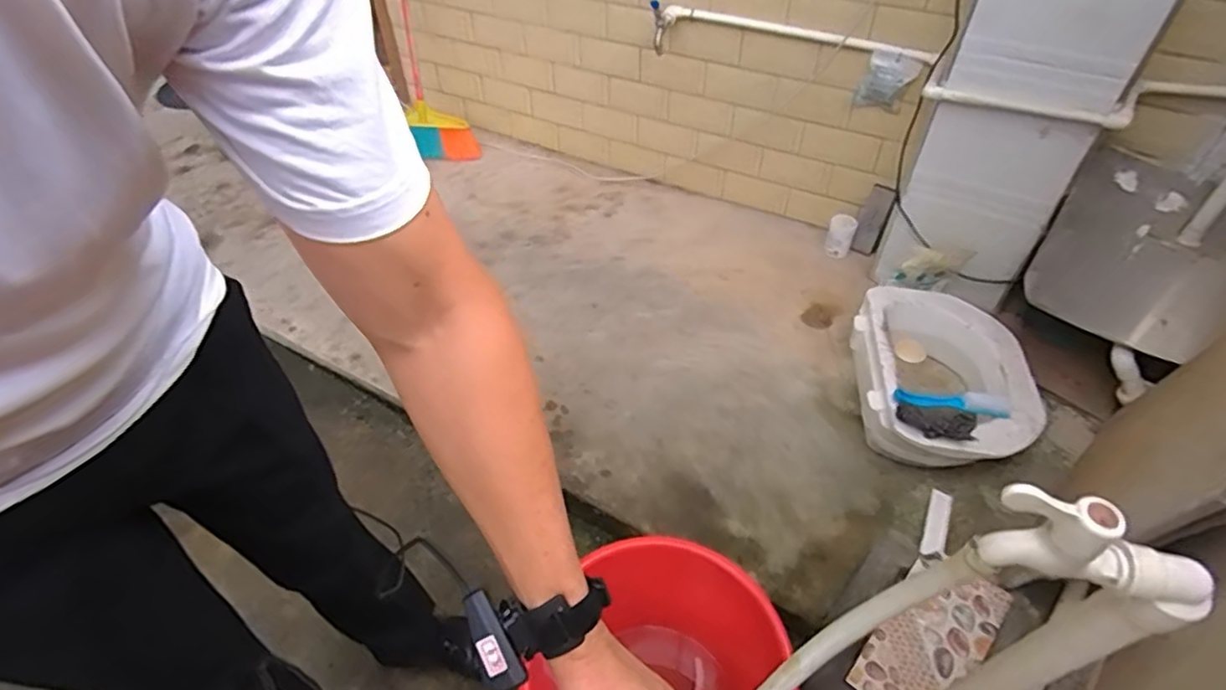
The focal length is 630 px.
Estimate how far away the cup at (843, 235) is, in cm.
173.0
